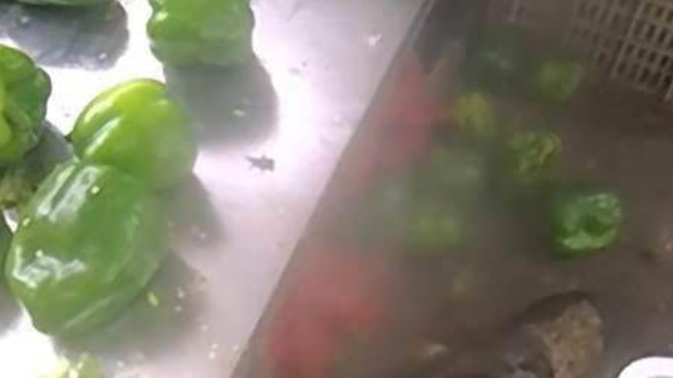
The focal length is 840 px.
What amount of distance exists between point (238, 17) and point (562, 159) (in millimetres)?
636

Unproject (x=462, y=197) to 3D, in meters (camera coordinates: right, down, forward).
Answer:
(0.158, 0.011, 1.071)

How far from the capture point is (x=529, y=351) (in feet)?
2.94

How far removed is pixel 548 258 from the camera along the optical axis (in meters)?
1.06

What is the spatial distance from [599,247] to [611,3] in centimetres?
36.1

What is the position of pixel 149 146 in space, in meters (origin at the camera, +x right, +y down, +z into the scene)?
(-0.135, -0.031, 0.602)

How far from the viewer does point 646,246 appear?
43.80 inches

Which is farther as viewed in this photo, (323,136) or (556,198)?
(556,198)

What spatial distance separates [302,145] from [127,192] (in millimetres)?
162

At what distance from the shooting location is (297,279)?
2.865 ft

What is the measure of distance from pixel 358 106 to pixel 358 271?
10.28 inches

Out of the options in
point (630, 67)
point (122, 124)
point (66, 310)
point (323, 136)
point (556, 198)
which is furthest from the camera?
point (630, 67)

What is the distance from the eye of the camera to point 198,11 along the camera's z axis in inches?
26.58

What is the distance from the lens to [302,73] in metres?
0.72

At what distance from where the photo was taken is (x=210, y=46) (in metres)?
0.70

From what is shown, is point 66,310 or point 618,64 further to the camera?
point 618,64

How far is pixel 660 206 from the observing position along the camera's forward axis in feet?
3.82

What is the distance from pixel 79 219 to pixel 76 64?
9.12 inches

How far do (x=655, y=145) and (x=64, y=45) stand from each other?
0.85 m

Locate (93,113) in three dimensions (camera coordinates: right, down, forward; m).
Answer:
(-0.175, -0.054, 0.598)

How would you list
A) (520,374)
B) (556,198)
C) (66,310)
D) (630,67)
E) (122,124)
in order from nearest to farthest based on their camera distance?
(66,310)
(122,124)
(520,374)
(556,198)
(630,67)

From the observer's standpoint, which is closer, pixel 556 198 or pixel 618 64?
pixel 556 198

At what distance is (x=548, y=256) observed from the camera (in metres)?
1.06
